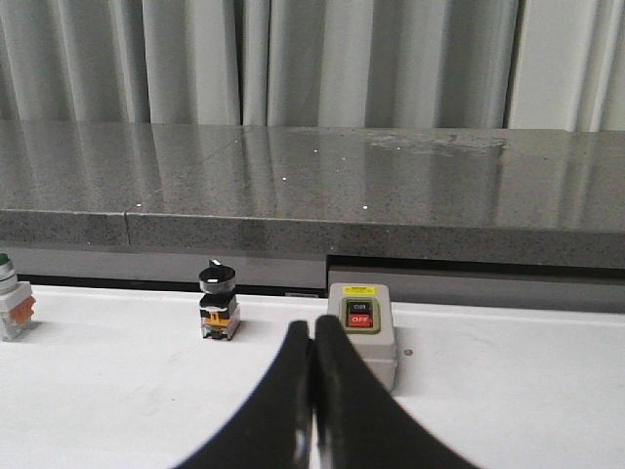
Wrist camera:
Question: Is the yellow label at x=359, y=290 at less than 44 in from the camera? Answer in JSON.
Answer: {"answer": true}

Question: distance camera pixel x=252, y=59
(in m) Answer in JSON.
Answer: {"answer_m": 1.04}

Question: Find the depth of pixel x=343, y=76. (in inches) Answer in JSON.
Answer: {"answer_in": 42}

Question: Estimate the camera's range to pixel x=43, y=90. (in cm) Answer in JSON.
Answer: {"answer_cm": 116}

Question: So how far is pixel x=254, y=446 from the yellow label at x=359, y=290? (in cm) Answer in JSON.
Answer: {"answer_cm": 40}

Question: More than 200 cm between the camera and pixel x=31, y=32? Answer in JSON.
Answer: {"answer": false}

